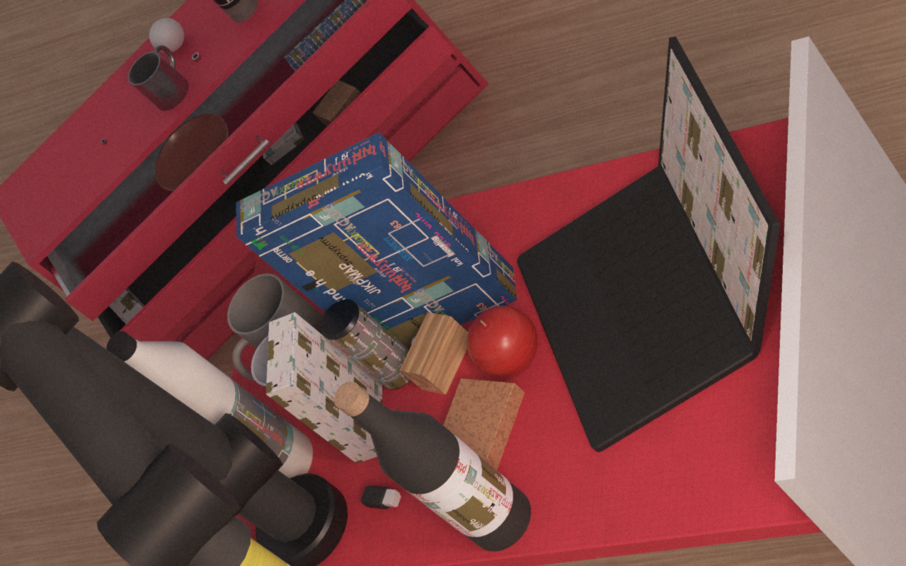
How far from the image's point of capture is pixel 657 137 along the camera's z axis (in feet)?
11.211

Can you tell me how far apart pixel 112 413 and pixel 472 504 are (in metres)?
0.431

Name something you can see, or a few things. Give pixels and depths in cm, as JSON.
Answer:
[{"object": "can", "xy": [365, 342], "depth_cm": 210.8}, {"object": "plug", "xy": [380, 497], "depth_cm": 208.7}]

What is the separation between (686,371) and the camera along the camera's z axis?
1.953 meters

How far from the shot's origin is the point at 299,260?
2060 millimetres

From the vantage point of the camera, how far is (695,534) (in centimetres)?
186.1

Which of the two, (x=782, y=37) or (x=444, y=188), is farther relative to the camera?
(x=444, y=188)

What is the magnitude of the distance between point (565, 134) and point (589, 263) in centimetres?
147.1

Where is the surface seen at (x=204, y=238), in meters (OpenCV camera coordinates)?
(-0.476, -0.085, 3.501)

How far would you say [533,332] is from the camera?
206.4 cm

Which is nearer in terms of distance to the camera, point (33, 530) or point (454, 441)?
point (454, 441)

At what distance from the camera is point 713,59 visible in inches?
135.55

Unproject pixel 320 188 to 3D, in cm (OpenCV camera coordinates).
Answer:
(-14.4, -10.2, 198.4)

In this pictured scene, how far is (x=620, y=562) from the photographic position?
2983 mm

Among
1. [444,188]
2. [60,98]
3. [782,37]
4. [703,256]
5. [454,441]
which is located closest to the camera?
[454,441]

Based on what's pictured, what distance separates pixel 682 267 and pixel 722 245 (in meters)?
0.088

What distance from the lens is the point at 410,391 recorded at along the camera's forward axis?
85.45 inches

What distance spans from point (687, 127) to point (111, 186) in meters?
1.706
